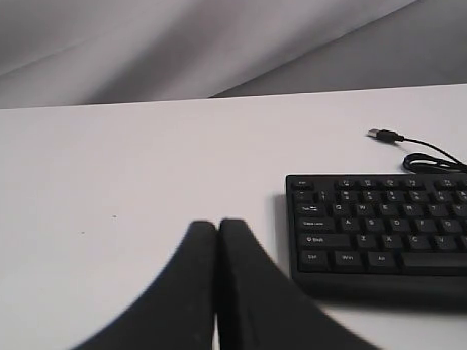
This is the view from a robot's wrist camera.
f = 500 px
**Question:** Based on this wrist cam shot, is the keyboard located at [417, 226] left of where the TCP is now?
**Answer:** Nope

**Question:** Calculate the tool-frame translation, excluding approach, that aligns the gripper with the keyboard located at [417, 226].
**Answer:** Right by 0.152 m, down by 0.119 m

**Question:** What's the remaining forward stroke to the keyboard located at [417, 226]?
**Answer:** 0.230 m

